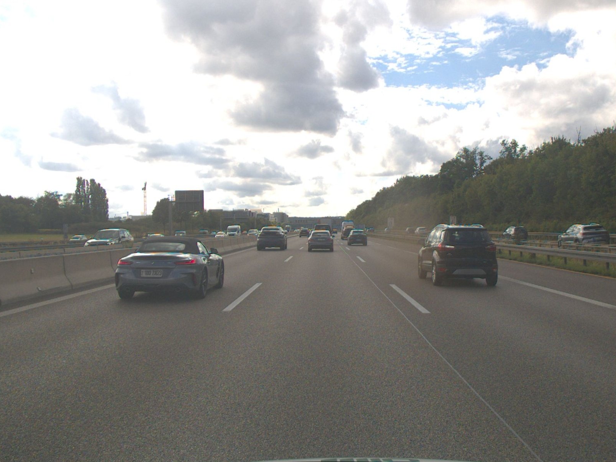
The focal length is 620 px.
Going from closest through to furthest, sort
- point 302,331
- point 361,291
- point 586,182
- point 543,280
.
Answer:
point 302,331 → point 361,291 → point 543,280 → point 586,182

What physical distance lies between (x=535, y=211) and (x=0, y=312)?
72.3 metres

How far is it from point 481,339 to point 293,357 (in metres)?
2.79

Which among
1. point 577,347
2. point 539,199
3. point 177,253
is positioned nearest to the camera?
point 577,347

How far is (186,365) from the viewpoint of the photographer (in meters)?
7.03

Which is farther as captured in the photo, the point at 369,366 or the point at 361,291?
the point at 361,291

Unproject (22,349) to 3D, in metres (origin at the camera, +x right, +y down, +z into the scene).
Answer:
(-3.61, 1.44, 8.06)

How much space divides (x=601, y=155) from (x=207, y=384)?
196 ft

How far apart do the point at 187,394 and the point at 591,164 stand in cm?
6445

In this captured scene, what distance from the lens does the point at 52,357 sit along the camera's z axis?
7.64 m

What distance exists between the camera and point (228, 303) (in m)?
13.0

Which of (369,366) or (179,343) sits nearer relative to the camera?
(369,366)

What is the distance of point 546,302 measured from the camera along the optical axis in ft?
42.1

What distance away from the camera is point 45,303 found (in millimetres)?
13080

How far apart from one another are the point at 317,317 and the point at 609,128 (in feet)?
200

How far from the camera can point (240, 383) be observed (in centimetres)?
618

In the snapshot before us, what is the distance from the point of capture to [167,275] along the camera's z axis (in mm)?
11368

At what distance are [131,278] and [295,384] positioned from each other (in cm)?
592

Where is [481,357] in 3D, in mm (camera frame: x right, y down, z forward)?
(2067, 1438, 7330)

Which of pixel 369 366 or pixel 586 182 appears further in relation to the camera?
pixel 586 182

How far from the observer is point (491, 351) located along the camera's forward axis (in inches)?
306

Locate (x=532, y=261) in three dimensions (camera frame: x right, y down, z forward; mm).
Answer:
(10277, 1343, 28003)

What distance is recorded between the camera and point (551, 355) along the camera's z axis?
7455mm
